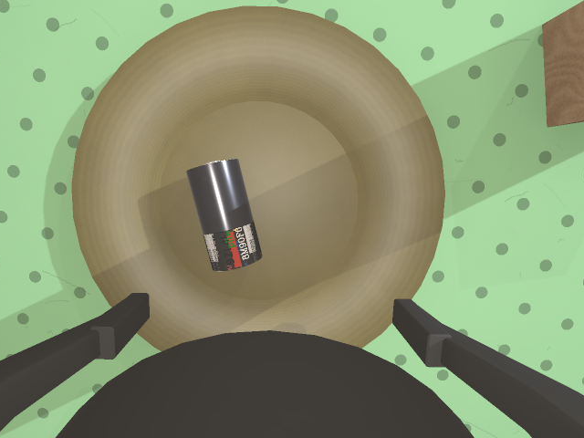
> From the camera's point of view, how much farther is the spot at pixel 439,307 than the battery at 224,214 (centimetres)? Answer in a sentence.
Behind the battery at 224,214, at a greater camera distance, sits the spot at pixel 439,307, by 4.4 cm.
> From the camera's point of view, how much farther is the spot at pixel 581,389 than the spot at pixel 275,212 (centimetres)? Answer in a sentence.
Behind the spot at pixel 275,212, at a greater camera distance, sits the spot at pixel 581,389, by 2.8 cm.
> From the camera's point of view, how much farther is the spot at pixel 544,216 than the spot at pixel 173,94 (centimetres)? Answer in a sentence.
Behind the spot at pixel 173,94, at a greater camera distance, sits the spot at pixel 544,216, by 3.0 cm.
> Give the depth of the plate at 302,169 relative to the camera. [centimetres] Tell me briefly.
The depth of the plate at 302,169 is 16.9 cm.
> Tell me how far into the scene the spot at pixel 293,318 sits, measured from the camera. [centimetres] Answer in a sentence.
The camera sees the spot at pixel 293,318 at a depth of 17.3 cm.
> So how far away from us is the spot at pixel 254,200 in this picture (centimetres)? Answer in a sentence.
Seen from the camera, the spot at pixel 254,200 lies at a depth of 16.9 cm.
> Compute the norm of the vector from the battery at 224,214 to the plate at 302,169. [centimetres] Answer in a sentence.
The segment joining the battery at 224,214 and the plate at 302,169 has a length of 5.0 cm.
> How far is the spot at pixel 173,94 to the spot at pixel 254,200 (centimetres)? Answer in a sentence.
The Euclidean distance from the spot at pixel 173,94 to the spot at pixel 254,200 measures 6.6 cm.
